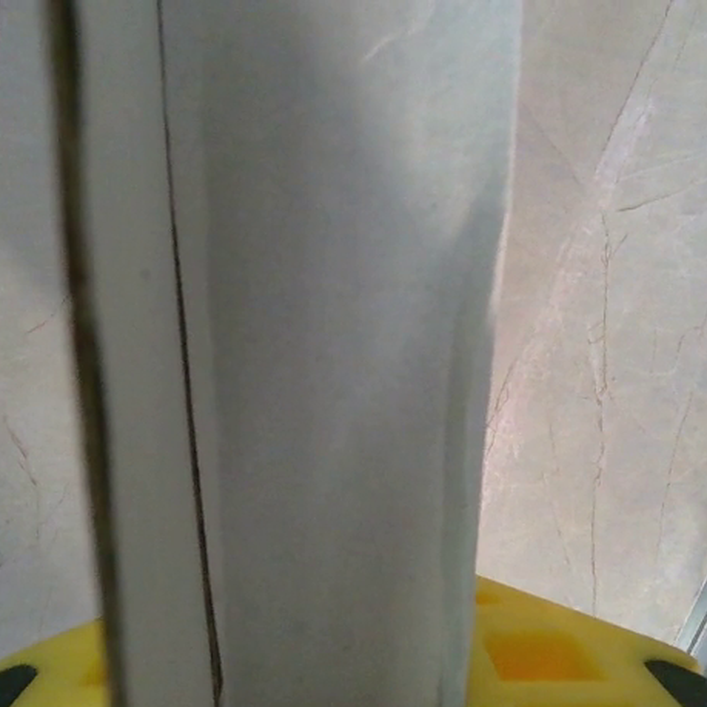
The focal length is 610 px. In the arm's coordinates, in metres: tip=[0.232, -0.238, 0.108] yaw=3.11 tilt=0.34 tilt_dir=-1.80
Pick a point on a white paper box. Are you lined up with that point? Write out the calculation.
White paper box: pixel (325, 339)
Where the gripper would land: (336, 600)
Gap right in the picture ≈ -0.003 m
Gap up in the picture ≈ 0.042 m
Picture right, in the arm's axes = (cos(yaw), sin(yaw)) = (cos(3.11), sin(3.11)) = (-1.000, 0.032)
Picture up, in the arm's axes = (-sin(yaw), cos(yaw)) = (-0.032, -1.000)
Move = gap right × picture right + gap up × picture up = -0.003 × (-1.000, 0.032) + 0.042 × (-0.032, -1.000) = (0.002, -0.042) m
Goal = tip + move = (0.232, -0.238) + (0.002, -0.042) = (0.234, -0.280) m
Length of the move = √(0.002² + (-0.042)²) = 0.042 m
Lined up (within 0.02 m)? 0.042 ≥ 0.02, so no
